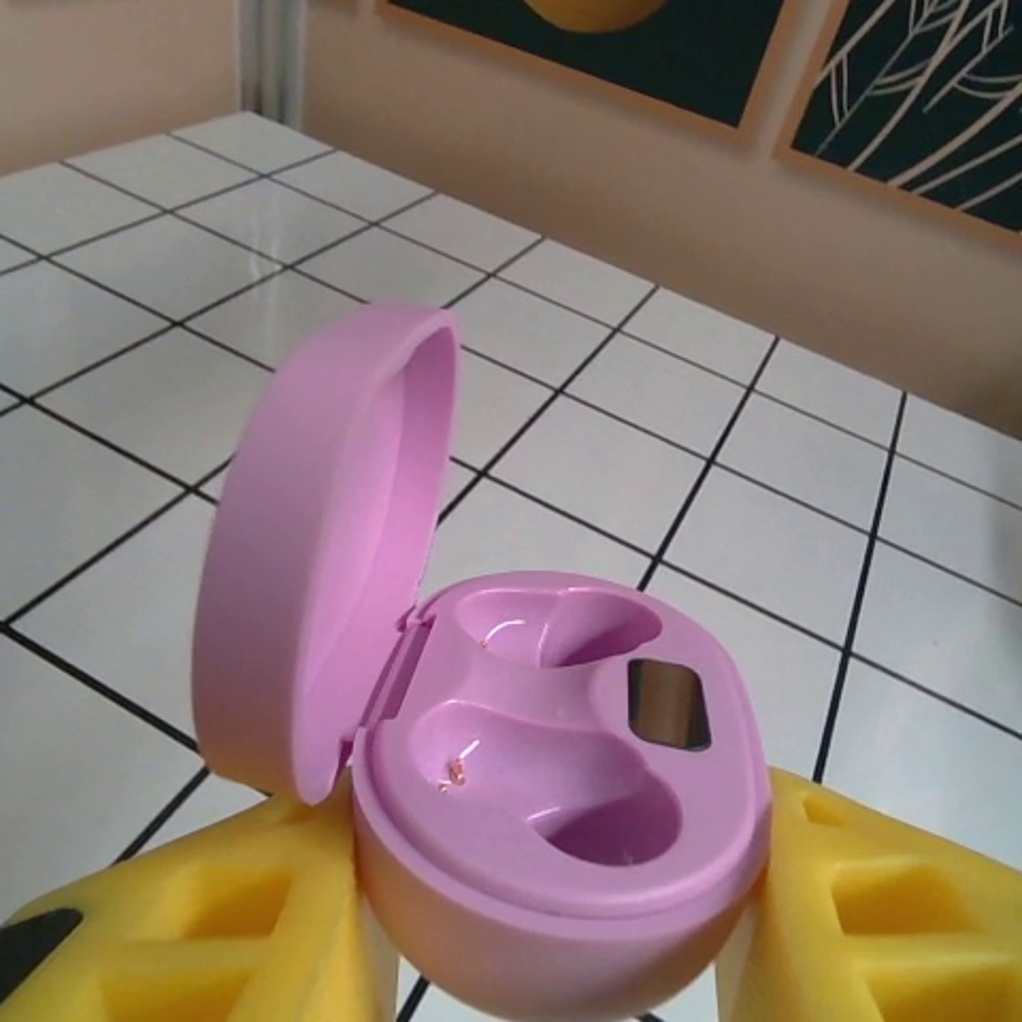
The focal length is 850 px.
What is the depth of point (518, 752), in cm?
8.4
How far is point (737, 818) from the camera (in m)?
0.074
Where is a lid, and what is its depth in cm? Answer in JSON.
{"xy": [320, 541], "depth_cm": 6.1}
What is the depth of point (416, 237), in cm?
62.1
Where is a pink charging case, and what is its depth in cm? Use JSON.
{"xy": [548, 735], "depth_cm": 8.4}
